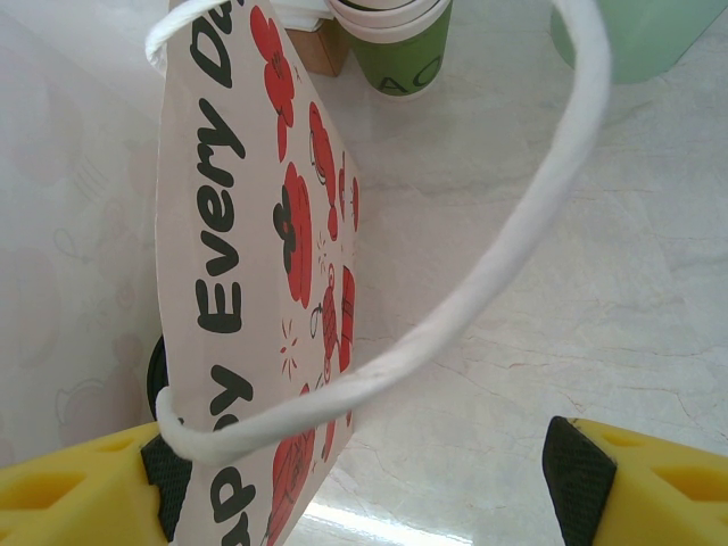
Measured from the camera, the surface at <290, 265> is sixteen centimetres away.
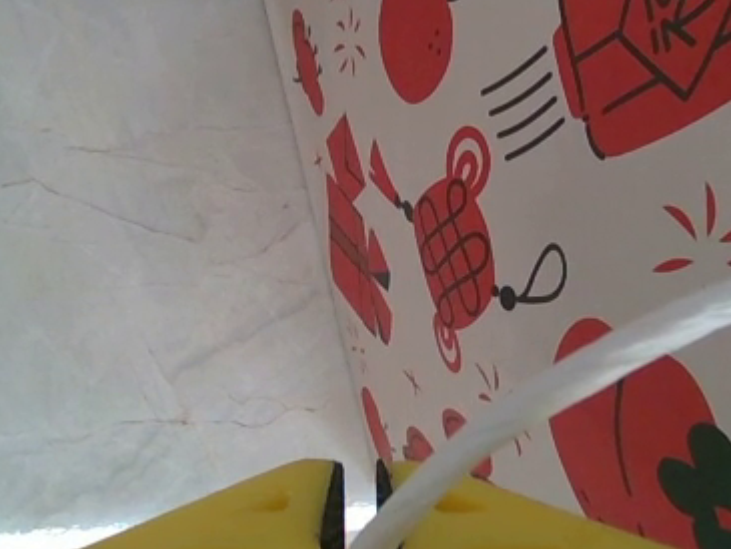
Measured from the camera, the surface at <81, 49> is twenty-seven centimetres away.
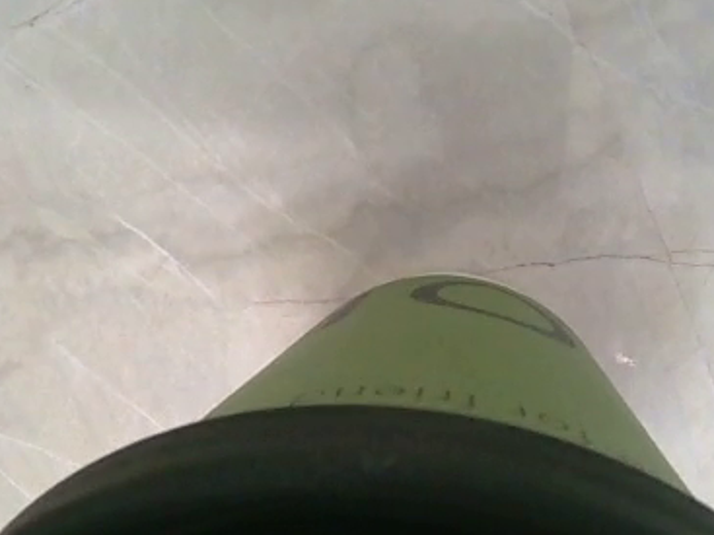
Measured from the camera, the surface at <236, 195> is sixteen centimetres away.
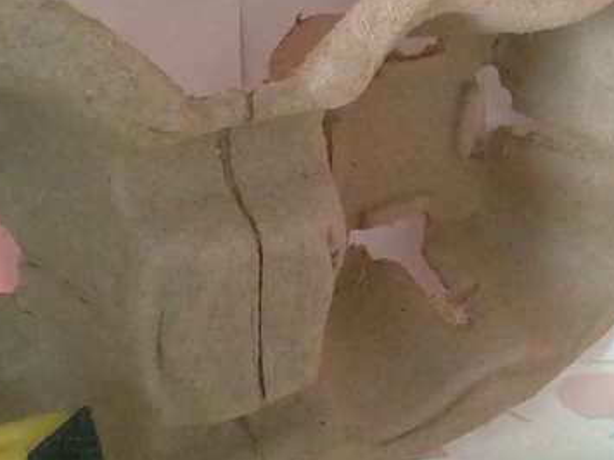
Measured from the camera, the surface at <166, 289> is eight centimetres away.
